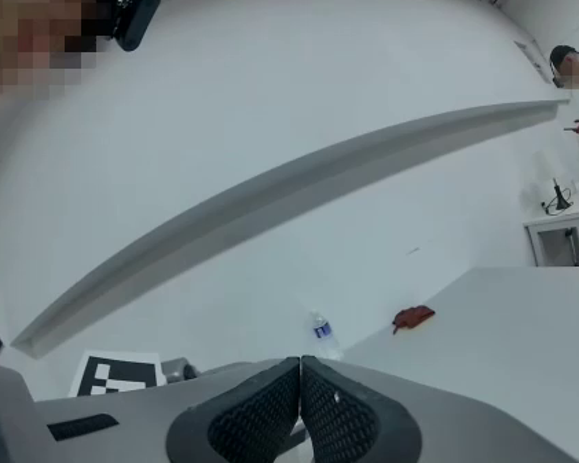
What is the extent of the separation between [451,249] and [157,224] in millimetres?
1216

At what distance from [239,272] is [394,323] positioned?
66.3cm

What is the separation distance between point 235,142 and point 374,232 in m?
0.629

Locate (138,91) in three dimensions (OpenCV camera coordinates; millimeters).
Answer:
(-656, -631, 717)

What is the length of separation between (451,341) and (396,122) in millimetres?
787

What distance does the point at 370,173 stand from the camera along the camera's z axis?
0.851 meters

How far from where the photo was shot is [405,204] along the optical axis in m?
0.842

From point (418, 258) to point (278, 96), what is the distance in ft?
2.841

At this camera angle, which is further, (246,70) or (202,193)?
(246,70)

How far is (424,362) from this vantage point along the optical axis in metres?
0.460

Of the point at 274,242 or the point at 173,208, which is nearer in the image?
the point at 173,208

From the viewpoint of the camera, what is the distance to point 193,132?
682mm

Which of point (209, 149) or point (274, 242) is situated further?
point (274, 242)

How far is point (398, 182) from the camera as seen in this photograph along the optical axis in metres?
0.854

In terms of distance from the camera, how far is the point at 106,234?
624 millimetres

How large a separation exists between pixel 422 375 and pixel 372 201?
2.160 ft

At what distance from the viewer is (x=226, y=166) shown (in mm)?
663

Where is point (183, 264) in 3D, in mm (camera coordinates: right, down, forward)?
(-417, 123, 760)

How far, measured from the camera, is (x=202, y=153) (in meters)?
0.669

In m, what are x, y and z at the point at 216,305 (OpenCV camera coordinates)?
(-0.285, 0.284, 0.748)

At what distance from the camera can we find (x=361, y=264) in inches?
31.40
